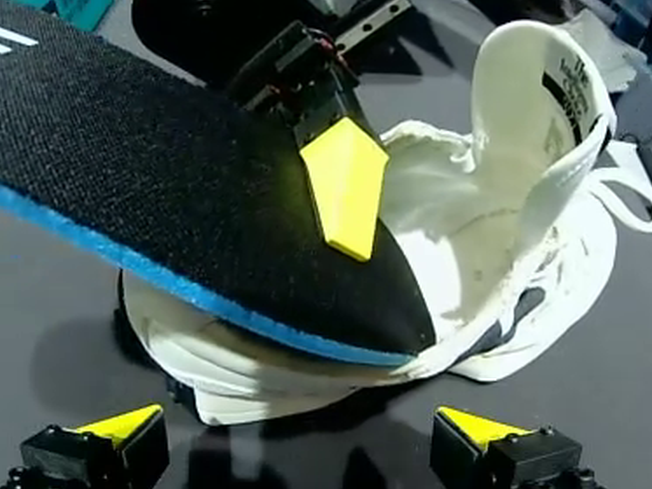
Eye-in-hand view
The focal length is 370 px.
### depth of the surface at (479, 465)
The camera is 7.0 centimeters from the surface at (479, 465).

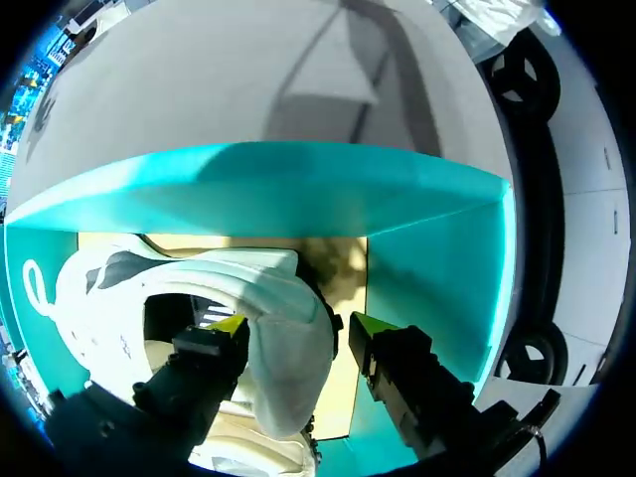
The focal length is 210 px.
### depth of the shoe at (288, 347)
The camera is 7.7 centimeters from the shoe at (288, 347).

